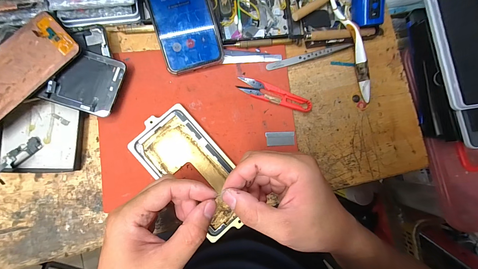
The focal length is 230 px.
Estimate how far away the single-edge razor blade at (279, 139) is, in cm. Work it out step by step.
Edge pixels: (266, 139), (294, 138)
Physical size parallel to the image plane ≈ 3.8 cm
Size in the image = √((294 − 266)² + (139 − 138)²) = 28 px
Distance = focal length × physical size ÷ size in the image = 230 × 3.8 ÷ 28 = 31.2 cm
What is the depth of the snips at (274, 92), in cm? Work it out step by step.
Edge pixels: (236, 85), (311, 110)
Physical size parallel to the image plane ≈ 10.5 cm
Size in the image = √((311 − 236)² + (110 − 85)²) = 79 px
Distance = focal length × physical size ÷ size in the image = 230 × 10.5 ÷ 79 = 30.6 cm
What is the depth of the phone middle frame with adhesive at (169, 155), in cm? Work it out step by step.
Edge pixels: (147, 118), (242, 226)
Physical size parallel to the image plane ≈ 18.1 cm
Size in the image = √((242 − 147)² + (226 − 118)²) = 144 px
Distance = focal length × physical size ÷ size in the image = 230 × 18.1 ÷ 144 = 28.9 cm
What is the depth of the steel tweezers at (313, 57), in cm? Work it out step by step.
Edge pixels: (265, 68), (352, 45)
Physical size parallel to the image plane ≈ 12.1 cm
Size in the image = √((352 − 265)² + (68 − 45)²) = 90 px
Distance = focal length × physical size ÷ size in the image = 230 × 12.1 ÷ 90 = 30.9 cm
